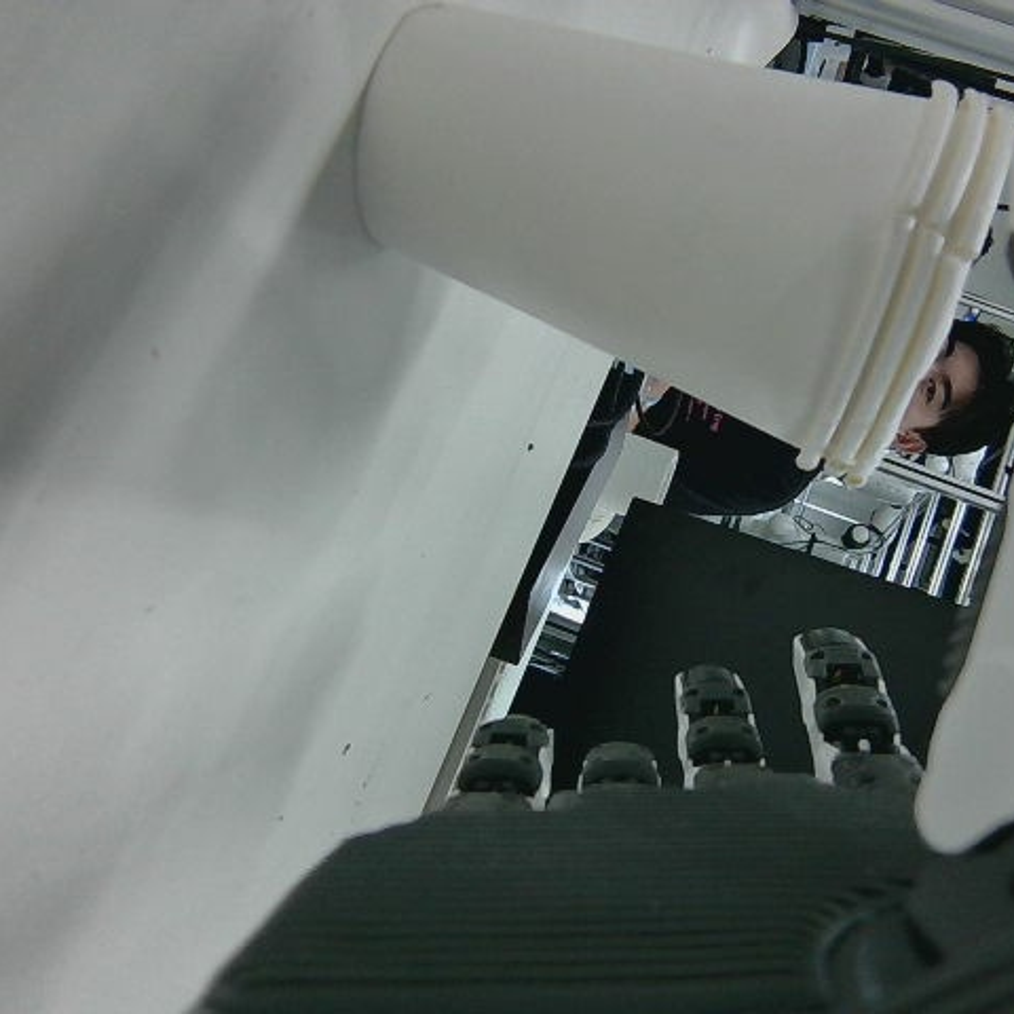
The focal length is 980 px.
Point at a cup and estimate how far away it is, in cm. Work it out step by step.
Position in the image: (641, 214)
Opposite edges: (372, 78), (954, 306)
Apparent span = sqrt((954 - 372)^2 + (306 - 78)^2) = 625 px
True span ≈ 11.8 cm
Depth = focal length * true span / apparent span = 980 * 11.8 / 625 = 18.5 cm
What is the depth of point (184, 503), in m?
0.18
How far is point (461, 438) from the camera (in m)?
0.33
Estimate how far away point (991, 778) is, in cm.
7.6
